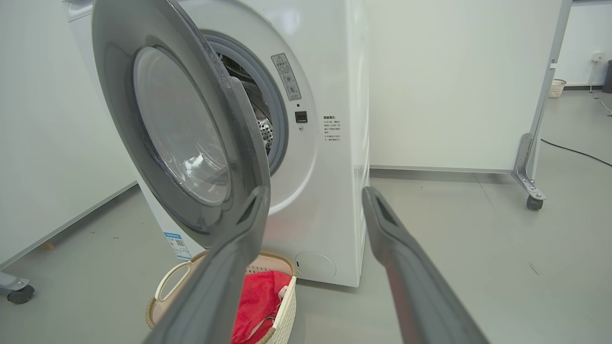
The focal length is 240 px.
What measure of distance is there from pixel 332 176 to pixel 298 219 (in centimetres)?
14.0

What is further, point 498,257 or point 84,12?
point 498,257

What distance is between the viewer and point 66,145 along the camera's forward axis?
97.3cm

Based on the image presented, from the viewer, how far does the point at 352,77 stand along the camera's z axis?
37.6 centimetres

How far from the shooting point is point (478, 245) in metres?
0.698

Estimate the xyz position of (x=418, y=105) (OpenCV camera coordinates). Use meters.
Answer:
(0.420, -0.250, 0.906)

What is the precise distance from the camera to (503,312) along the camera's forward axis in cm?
50.4

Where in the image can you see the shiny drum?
[264,129]

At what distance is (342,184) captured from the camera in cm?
45.3

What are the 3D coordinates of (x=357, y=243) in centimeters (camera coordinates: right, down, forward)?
(11.3, 16.0, 52.2)

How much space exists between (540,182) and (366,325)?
100.0 centimetres

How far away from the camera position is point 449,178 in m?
1.077

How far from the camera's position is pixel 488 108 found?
2.746 feet

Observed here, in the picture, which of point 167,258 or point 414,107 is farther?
point 414,107

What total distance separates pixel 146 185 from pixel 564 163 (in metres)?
1.719

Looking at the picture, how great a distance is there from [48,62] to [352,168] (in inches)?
50.25

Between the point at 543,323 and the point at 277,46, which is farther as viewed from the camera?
the point at 543,323

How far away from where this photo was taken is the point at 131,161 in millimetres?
580
